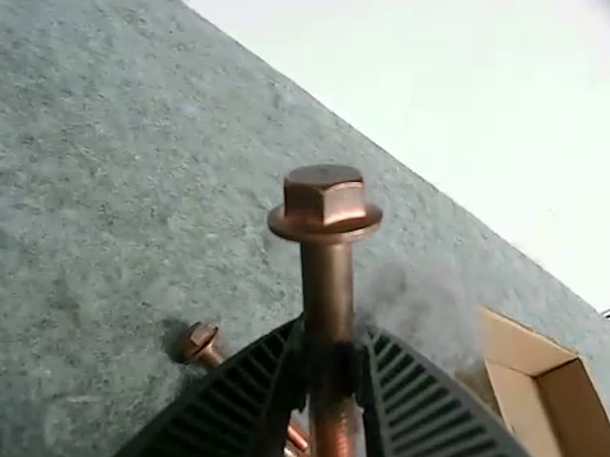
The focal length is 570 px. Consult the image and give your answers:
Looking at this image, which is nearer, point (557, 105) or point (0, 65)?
point (0, 65)

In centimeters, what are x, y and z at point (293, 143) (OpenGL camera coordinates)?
(-0.8, 6.0, -40.8)

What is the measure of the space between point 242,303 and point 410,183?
0.923ft

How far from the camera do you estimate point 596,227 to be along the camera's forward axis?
1.907 feet

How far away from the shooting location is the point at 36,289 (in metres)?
0.209

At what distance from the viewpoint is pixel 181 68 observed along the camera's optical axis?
0.366m

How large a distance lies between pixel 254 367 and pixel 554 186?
500 mm

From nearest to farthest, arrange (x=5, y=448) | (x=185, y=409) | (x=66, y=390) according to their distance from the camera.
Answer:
(x=185, y=409) → (x=5, y=448) → (x=66, y=390)

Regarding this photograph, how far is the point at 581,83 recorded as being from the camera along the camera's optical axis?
18.37 inches

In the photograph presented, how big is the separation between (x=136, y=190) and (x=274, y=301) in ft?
0.279

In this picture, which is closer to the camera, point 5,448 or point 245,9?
point 5,448

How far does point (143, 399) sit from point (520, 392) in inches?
12.05

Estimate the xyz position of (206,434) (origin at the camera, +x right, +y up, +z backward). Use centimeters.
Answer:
(-1.6, -3.4, -9.5)

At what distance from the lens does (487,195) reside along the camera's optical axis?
0.547 meters

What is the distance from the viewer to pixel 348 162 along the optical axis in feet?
1.479

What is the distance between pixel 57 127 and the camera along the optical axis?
265mm

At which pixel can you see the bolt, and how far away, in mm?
(329, 267), 115 mm

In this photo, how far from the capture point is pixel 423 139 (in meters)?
0.500
